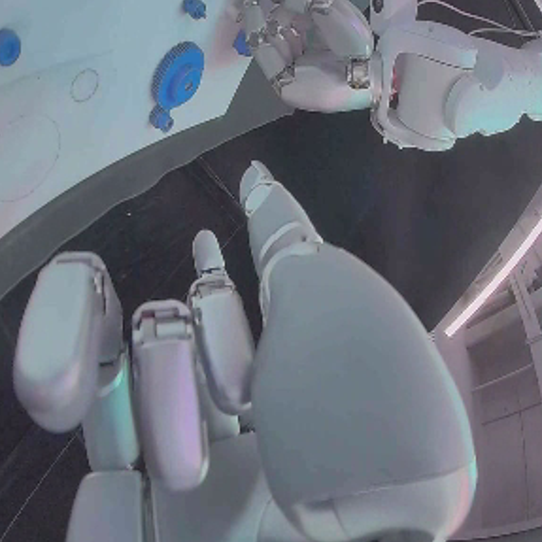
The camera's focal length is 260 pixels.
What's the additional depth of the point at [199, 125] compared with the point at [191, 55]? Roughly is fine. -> 14 centimeters
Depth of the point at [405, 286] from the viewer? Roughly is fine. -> 108 centimeters
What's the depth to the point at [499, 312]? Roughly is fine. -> 200 centimeters
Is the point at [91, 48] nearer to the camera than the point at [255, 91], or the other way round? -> the point at [91, 48]
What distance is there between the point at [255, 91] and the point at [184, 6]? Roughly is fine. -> 28 centimeters
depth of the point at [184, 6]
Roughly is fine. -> 16 centimeters
